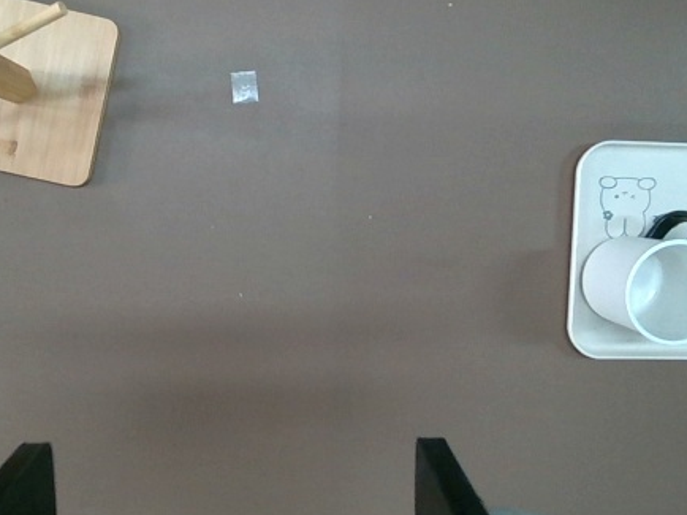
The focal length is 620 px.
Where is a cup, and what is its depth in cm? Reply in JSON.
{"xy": [654, 286], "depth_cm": 62.3}
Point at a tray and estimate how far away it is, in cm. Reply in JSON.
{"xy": [629, 183], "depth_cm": 61.5}
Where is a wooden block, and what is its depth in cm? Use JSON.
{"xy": [45, 137], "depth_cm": 57.0}
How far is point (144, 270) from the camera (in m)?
0.591
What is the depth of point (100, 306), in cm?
59.1
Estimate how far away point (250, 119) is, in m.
0.590
